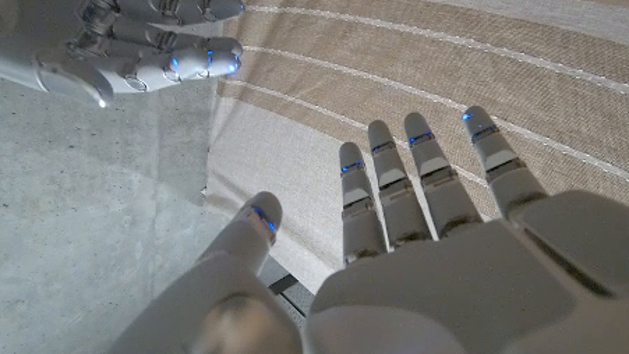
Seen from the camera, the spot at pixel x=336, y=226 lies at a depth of 84 centimeters.
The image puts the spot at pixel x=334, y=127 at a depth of 79 centimeters.
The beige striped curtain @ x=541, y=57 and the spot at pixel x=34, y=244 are 130 centimeters apart.
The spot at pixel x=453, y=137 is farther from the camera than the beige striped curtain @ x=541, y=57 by 12 centimeters.
